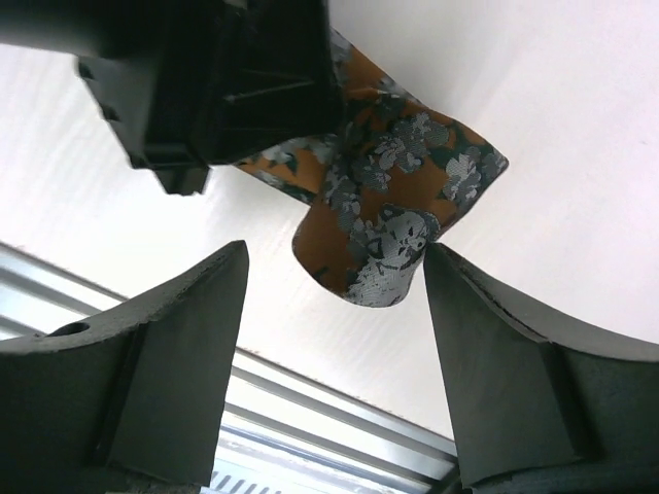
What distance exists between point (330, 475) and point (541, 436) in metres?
0.264

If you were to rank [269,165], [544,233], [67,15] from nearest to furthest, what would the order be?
[67,15] < [269,165] < [544,233]

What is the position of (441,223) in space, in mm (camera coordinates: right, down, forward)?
(44, -12, 152)

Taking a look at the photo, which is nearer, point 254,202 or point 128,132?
point 128,132

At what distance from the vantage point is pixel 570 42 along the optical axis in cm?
23.0

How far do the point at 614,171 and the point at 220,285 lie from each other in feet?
0.882

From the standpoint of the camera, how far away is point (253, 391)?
0.265m

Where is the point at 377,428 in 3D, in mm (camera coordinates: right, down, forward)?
(38, 125, 293)

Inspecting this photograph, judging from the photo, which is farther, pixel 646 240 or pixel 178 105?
pixel 646 240

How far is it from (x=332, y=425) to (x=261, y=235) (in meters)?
0.146

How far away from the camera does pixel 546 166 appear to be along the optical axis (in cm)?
25.1

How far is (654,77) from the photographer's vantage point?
9.65 inches

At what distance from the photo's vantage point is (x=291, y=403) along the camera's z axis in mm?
273

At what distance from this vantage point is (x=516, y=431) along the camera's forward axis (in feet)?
0.255

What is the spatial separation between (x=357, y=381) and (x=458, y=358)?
176 millimetres

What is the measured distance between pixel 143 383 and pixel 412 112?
12.3 centimetres

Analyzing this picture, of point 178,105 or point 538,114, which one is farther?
point 538,114

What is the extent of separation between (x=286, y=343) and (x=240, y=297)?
0.401 ft

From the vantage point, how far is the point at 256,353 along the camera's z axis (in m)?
0.257

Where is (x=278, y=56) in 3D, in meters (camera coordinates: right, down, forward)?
(-0.013, -0.059, 0.120)

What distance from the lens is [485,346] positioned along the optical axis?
0.093 metres

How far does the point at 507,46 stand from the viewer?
0.225 meters

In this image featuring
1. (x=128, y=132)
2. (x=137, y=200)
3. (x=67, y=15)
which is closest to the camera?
(x=67, y=15)
